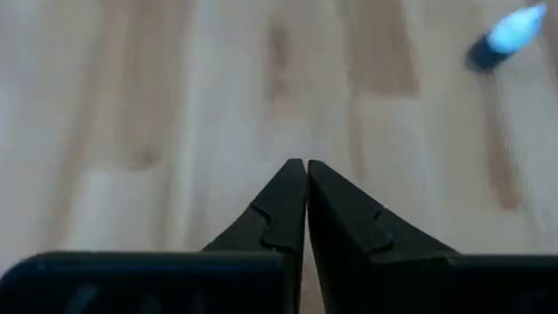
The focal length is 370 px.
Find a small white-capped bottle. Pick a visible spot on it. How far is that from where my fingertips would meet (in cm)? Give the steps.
Where the fingertips would meet: pixel (310, 179), depth ~ 11.0 cm
Small white-capped bottle: pixel (516, 30), depth ~ 19.0 cm
Ahead = object depth - fingertip depth = 19.0 - 11.0 = 8.0 cm
Right of the fingertips ~ 11.5 cm
Down from the fingertips ~ -6.3 cm
Distance = sqrt(ahead**2 + right**2 + down**2) = sqrt(8.0**2 + 11.5**2 + (-6.3)**2) = 15.4 cm
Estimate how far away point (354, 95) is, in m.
0.211
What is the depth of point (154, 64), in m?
0.206
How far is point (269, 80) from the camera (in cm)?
21.0
